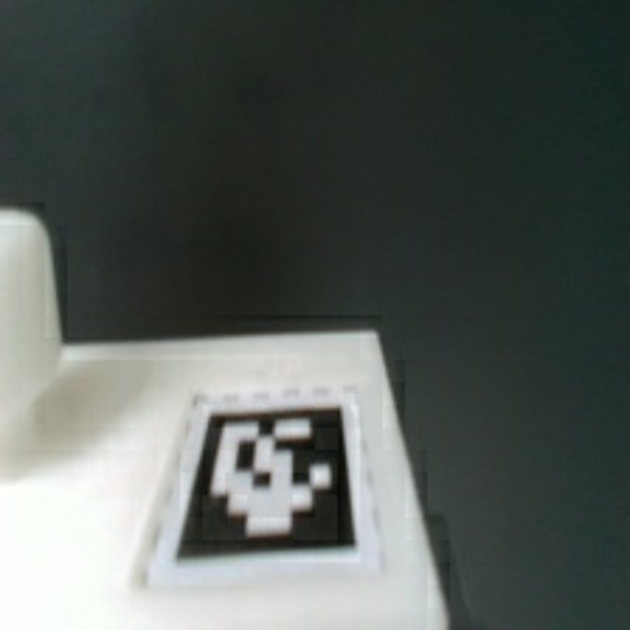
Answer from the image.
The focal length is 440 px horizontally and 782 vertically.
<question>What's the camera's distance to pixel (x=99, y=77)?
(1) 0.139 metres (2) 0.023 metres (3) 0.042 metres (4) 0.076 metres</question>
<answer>(1) 0.139 metres</answer>
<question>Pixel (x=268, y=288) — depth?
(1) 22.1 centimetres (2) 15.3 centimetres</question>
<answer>(2) 15.3 centimetres</answer>
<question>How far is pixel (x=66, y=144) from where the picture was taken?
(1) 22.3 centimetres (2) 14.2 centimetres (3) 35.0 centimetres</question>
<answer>(2) 14.2 centimetres</answer>
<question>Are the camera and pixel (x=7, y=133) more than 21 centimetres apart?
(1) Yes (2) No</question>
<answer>(2) No</answer>
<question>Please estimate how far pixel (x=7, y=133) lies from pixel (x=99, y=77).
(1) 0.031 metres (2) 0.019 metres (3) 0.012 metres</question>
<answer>(1) 0.031 metres</answer>
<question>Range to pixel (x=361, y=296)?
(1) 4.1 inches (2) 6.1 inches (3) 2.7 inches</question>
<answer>(2) 6.1 inches</answer>
